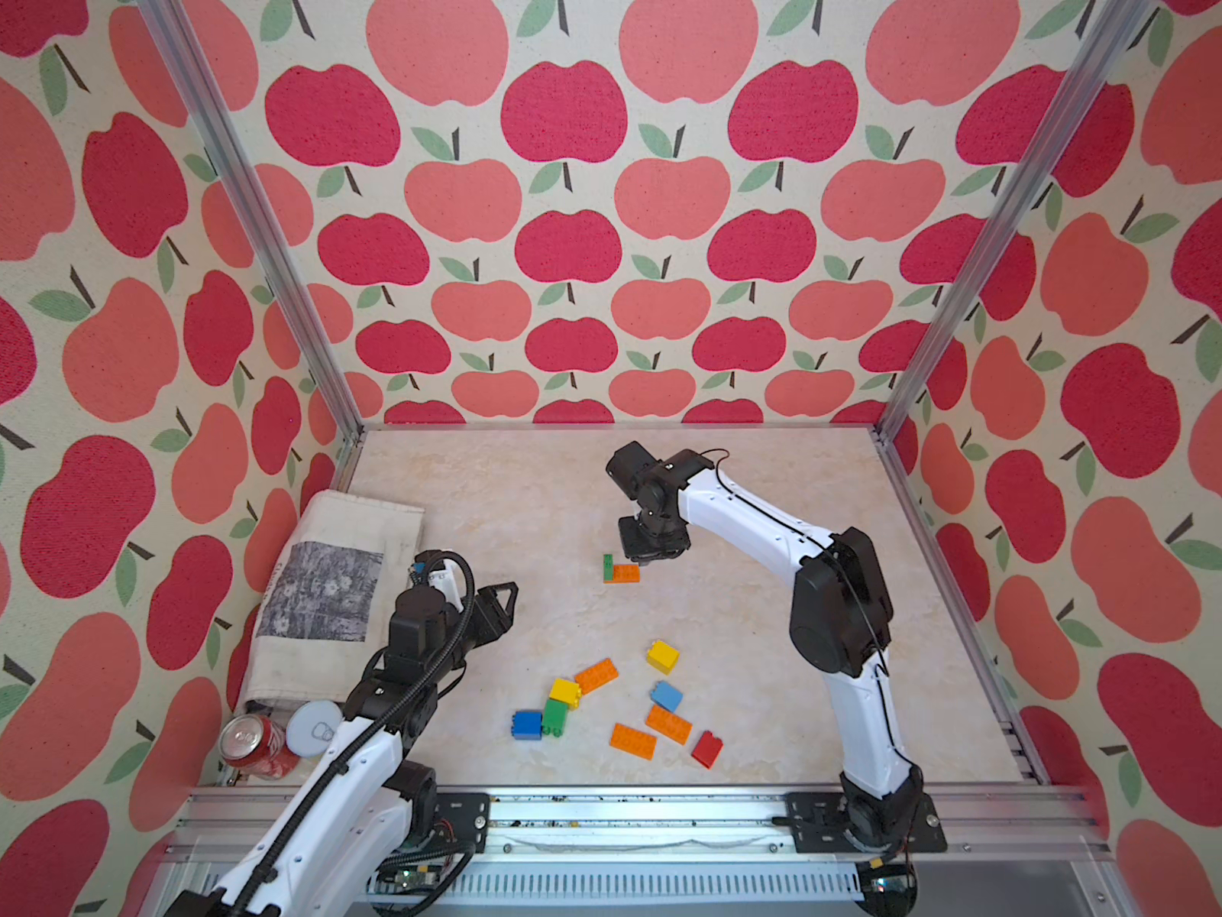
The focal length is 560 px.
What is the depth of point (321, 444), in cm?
116.9
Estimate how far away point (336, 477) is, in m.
1.225
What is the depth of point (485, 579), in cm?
99.7
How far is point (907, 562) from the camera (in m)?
1.019
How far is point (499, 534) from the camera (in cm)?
106.7
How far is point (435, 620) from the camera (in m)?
0.637
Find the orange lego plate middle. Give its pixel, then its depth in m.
(661, 720), 0.834 m
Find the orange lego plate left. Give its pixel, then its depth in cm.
(600, 675), 88.0 cm
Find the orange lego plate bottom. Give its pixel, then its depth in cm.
(635, 743), 81.2 cm
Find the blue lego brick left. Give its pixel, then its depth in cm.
(525, 726), 81.3 cm
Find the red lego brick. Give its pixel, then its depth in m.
(706, 752), 0.804 m
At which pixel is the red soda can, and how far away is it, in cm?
(268, 744), 73.0 cm
